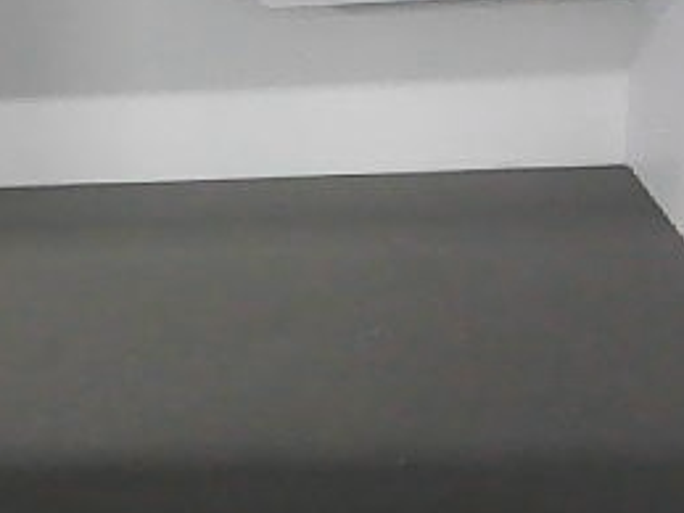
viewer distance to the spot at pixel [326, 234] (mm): 856
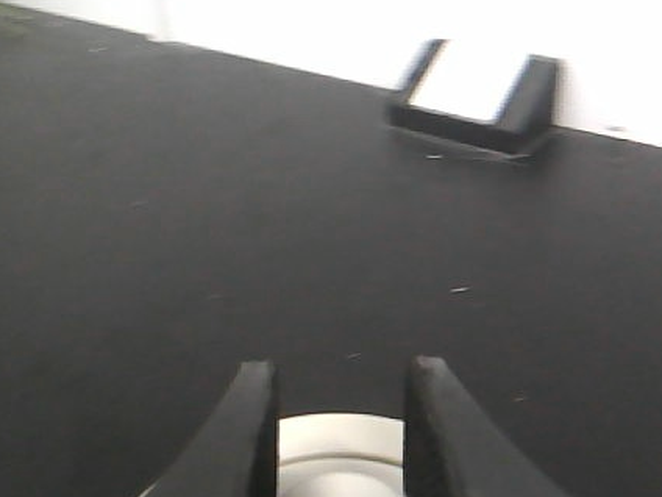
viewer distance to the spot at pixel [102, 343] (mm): 516
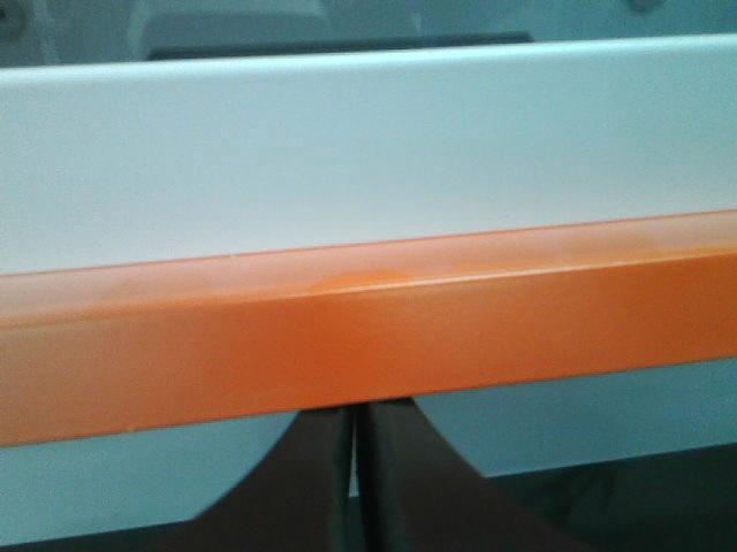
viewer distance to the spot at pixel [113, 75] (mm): 109
